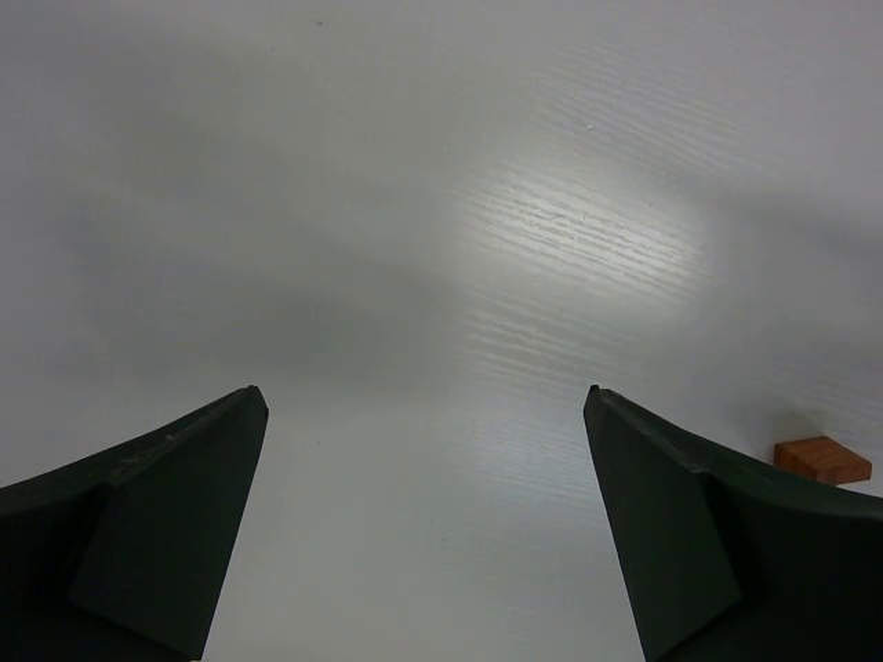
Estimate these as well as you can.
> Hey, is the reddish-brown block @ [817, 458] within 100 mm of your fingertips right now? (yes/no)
No.
